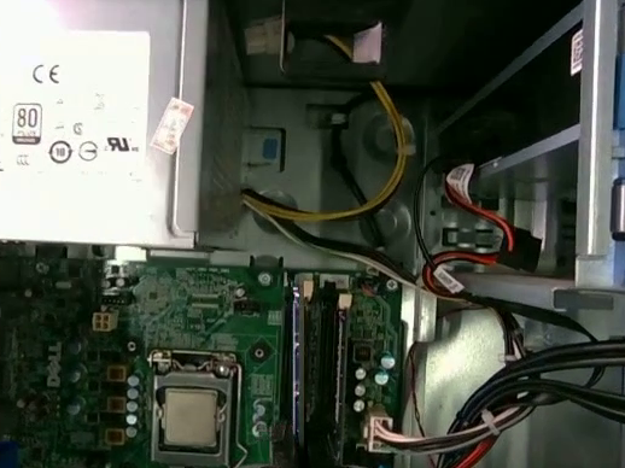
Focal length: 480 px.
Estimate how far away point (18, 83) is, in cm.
13.8
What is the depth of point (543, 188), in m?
0.23
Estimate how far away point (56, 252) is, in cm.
28.8
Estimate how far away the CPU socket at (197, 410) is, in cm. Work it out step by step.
Real span ~ 4.7 cm
Opposite edges: (152, 410), (235, 410)
Span in the image = 235 - 152 = 83 px
Distance from the camera = focal length * real span / span in the image = 480 * 4.7 / 83 = 27.2 cm
